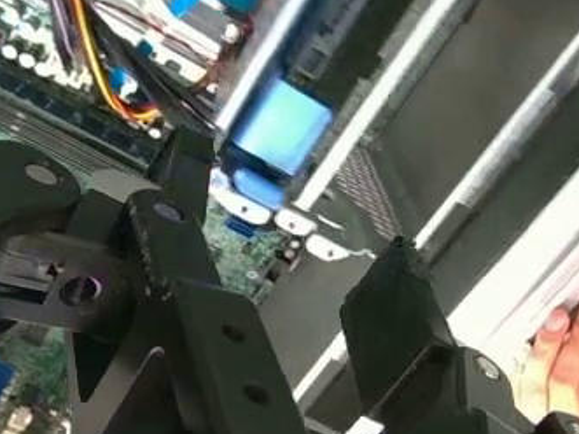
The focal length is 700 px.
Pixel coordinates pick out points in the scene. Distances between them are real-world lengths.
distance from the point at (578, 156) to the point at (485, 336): 27.5cm
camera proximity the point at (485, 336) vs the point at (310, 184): The point at (310, 184)
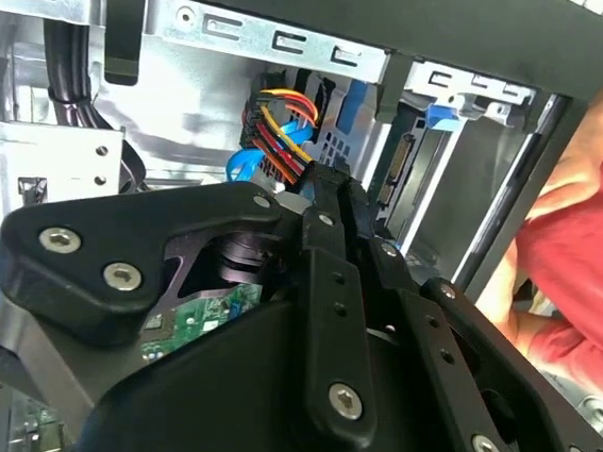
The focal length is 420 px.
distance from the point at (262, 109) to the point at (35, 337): 14.5cm
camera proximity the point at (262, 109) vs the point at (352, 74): The point at (352, 74)
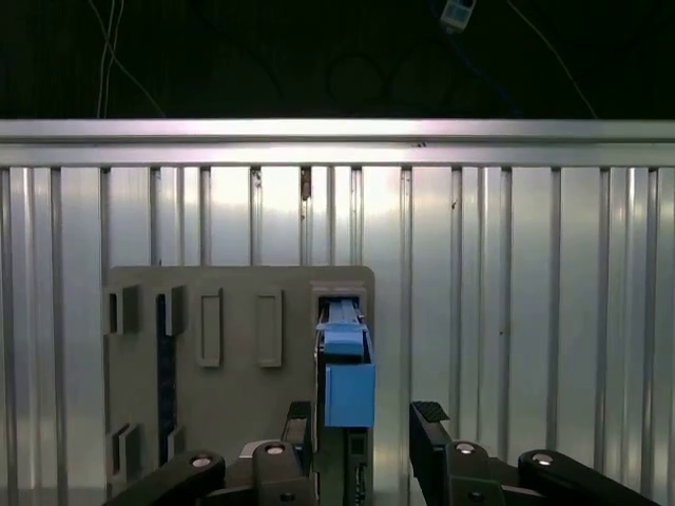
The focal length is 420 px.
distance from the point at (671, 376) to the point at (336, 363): 32.4cm
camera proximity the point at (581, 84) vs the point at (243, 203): The point at (243, 203)
